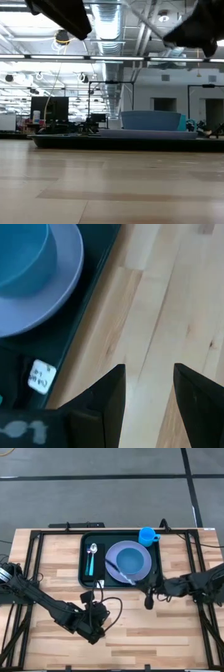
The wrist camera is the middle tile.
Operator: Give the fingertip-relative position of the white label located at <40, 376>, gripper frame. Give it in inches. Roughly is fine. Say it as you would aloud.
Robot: six inches to the left / four inches down / six inches forward
